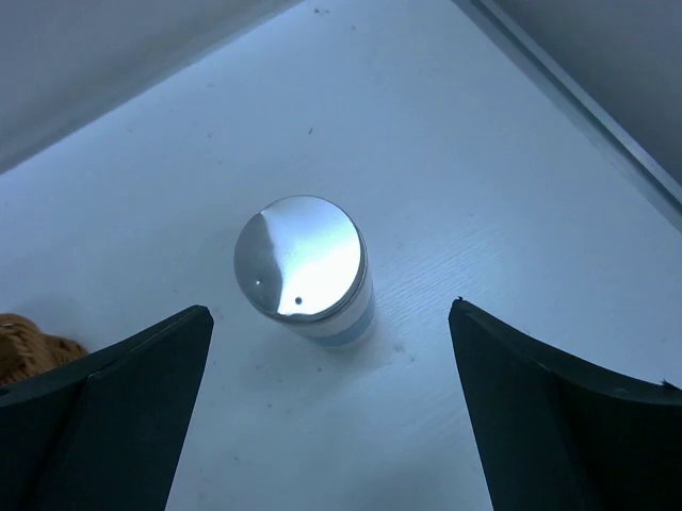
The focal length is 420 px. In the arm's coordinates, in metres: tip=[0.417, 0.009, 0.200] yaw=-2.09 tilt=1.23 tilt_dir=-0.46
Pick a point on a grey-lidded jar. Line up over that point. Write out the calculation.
Grey-lidded jar: pixel (302, 270)
Going straight down, the gripper lands at: (374, 365)
Error right in the picture ≈ -0.017 m
Error up in the picture ≈ 0.025 m
Picture right, in the arm's axes = (cos(yaw), sin(yaw)) = (cos(-2.09), sin(-2.09)) = (-0.496, -0.868)
Picture up, in the arm's axes = (-sin(yaw), cos(yaw)) = (0.868, -0.496)
Move = error right × picture right + error up × picture up = -0.017 × (-0.496, -0.868) + 0.025 × (0.868, -0.496) = (0.030, 0.002) m
New position = tip + move = (0.417, 0.009) + (0.030, 0.002) = (0.447, 0.011) m
Length of the move = √(0.030² + 0.002²) = 0.030 m
Lined up to begin with (within 0.02 m)? 0.030 ≥ 0.02, so no
